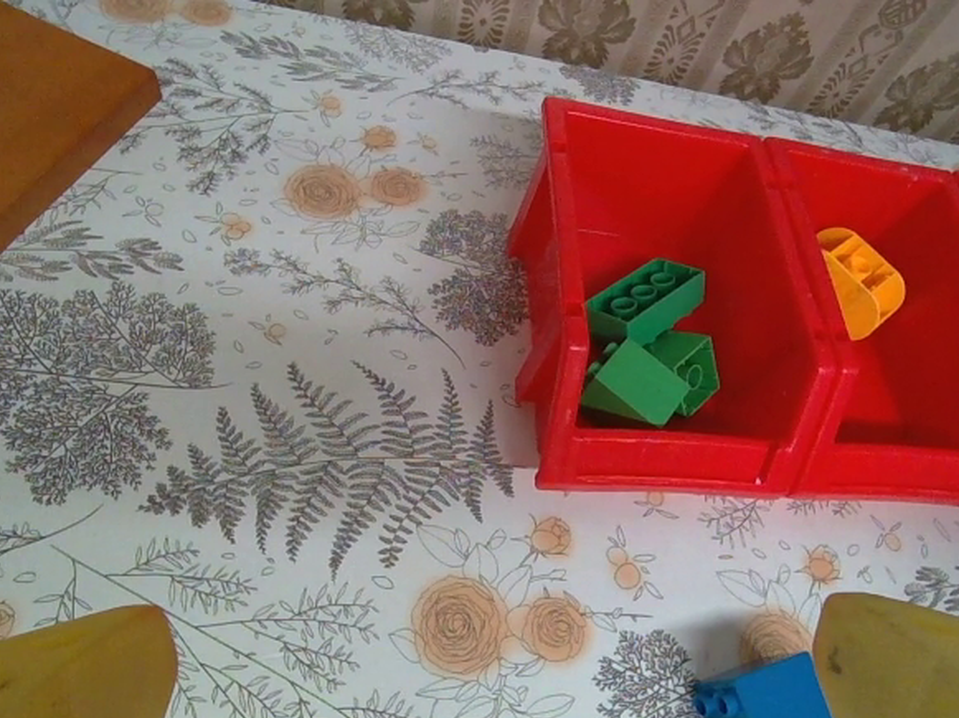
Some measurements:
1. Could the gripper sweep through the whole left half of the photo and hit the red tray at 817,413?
no
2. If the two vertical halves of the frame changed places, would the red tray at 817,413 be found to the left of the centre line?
yes
